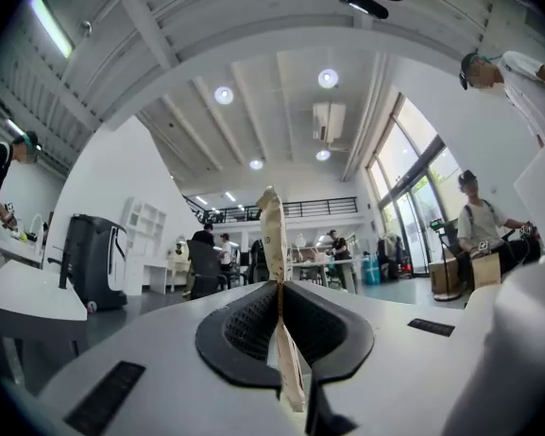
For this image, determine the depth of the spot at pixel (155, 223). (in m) 2.83 meters.
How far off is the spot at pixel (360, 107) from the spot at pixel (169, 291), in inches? 307 inches.
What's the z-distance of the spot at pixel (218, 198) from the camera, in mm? 7998 millimeters.
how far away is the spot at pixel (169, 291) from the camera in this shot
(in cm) 268 centimeters.
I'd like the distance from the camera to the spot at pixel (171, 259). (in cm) 300 centimeters.
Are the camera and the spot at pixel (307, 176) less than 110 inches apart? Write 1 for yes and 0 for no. 0
